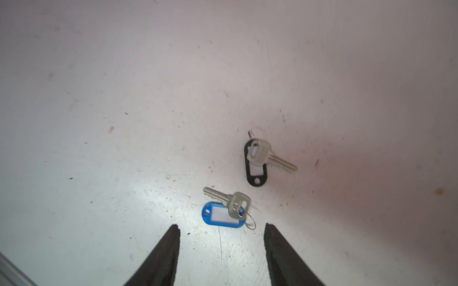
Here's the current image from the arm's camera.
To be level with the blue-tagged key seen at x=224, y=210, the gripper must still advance 6.6 cm.
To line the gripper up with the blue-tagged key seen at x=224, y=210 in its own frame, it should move 0.6 cm to the right and 5.7 cm down.
